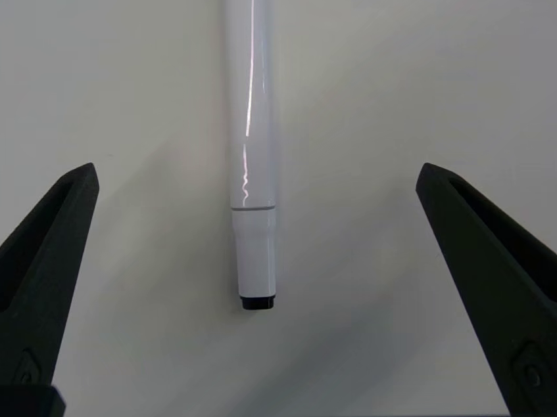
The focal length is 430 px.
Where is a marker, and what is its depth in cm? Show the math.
Pixel: (250, 152)
Edges: (229, 133), (274, 131)
Span in pixels = sqrt((274 - 229)^2 + (133 - 131)^2) = 45 px
Real span ≈ 1.7 cm
Depth = focal length * real span / span in pixels = 430 * 1.7 / 45 = 16.2 cm
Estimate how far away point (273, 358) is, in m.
0.168
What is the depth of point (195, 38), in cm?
16.2
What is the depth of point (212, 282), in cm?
16.8
